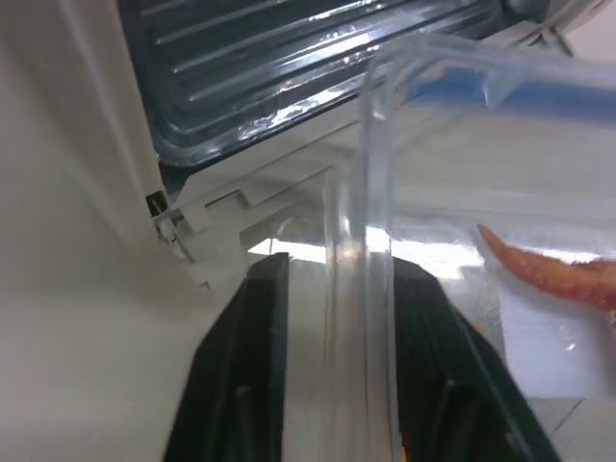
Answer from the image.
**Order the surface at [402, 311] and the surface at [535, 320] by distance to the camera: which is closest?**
Should be the surface at [402, 311].

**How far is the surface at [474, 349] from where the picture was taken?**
The depth is 6.3 cm.

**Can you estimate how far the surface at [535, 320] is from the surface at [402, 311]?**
Roughly 10.5 cm in a straight line.

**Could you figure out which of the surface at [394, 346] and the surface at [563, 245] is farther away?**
That's the surface at [563, 245].

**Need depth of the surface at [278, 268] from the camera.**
It's roughly 8.1 cm from the lens.

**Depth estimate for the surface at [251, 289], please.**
It's roughly 7.6 cm from the lens.

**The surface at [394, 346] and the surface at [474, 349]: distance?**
That's roughly 1.6 cm.

